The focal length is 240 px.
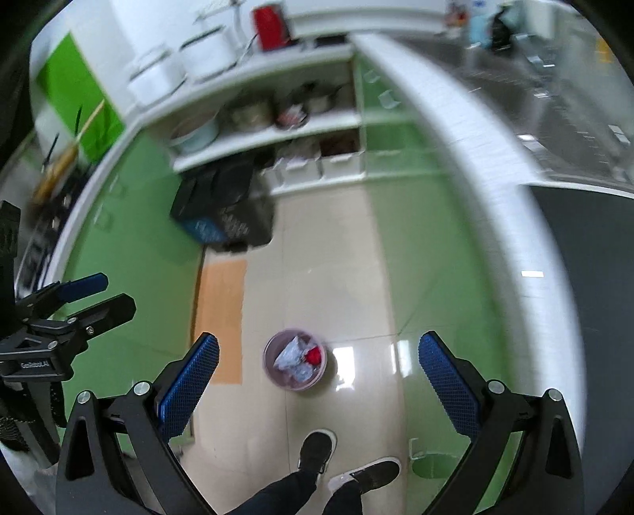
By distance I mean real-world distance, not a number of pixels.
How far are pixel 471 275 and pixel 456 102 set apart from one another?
0.226 meters

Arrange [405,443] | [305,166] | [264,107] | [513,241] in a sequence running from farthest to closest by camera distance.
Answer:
[305,166] → [264,107] → [405,443] → [513,241]

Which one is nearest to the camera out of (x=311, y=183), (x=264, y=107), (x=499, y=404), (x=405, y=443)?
(x=499, y=404)

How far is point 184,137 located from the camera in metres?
0.895

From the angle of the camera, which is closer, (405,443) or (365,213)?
(405,443)

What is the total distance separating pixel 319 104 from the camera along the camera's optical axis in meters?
0.911

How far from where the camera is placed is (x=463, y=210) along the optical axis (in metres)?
0.206

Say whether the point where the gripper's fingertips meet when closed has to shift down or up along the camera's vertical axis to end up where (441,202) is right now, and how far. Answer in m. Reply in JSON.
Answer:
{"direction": "up", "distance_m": 0.121}

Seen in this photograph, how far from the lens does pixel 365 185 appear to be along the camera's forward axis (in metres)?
1.232

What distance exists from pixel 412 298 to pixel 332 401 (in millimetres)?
537

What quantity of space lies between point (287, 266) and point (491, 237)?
3.314ft

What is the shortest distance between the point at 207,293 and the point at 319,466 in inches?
37.58

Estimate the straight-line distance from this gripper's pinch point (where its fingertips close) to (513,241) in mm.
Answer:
153

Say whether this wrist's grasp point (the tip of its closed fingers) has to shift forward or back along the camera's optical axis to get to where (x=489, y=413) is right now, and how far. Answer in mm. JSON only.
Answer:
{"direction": "back", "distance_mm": 75}

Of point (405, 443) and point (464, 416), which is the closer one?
point (464, 416)

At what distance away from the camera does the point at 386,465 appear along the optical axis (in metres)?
0.655

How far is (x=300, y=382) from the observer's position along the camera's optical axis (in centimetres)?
81.1

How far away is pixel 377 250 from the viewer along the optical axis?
3.538 ft

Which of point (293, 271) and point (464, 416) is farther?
point (293, 271)

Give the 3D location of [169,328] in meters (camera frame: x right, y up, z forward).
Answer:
(-0.643, -0.255, 0.872)

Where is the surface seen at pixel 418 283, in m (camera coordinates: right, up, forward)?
(0.209, -0.032, 0.485)

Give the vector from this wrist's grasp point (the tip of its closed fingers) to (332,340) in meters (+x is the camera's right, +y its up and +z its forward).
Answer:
(0.049, -0.250, 0.809)

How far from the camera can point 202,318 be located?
108.0 cm

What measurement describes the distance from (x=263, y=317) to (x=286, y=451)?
0.594 m

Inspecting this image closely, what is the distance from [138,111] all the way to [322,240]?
1.136 metres

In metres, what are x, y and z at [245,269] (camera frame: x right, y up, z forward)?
(-0.365, -0.007, 1.160)

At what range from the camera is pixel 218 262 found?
3.973 feet
